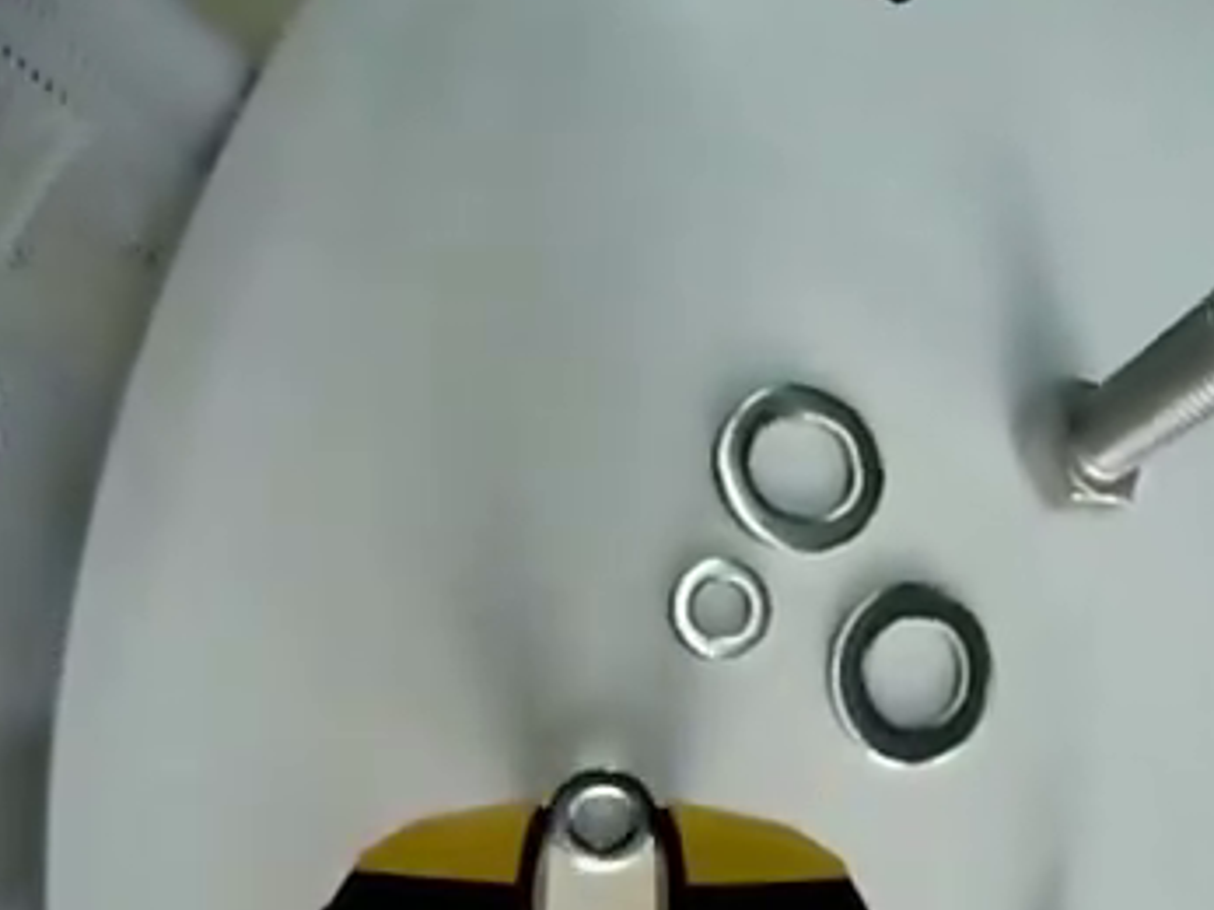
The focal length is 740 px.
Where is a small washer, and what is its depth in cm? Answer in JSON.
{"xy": [718, 645], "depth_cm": 13.4}
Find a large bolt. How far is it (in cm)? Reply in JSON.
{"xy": [1191, 383], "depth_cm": 9.7}
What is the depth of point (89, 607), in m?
0.138
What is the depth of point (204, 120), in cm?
18.2
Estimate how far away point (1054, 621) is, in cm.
13.3
